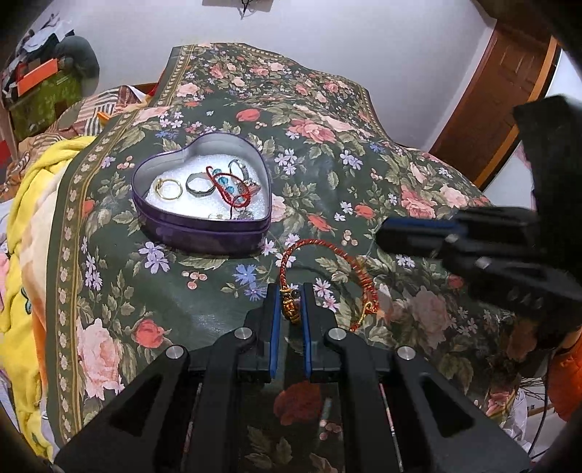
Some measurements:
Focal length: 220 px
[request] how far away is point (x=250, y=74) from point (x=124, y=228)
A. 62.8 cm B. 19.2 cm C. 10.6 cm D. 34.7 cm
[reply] A. 62.8 cm
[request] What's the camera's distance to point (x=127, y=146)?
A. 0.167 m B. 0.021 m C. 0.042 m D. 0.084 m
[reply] A. 0.167 m
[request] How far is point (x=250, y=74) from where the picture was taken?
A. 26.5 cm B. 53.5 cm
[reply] B. 53.5 cm
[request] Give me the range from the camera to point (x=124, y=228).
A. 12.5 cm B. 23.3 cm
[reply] A. 12.5 cm
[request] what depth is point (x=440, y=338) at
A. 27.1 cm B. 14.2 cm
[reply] B. 14.2 cm
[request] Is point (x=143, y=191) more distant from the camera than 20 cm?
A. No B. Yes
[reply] A. No
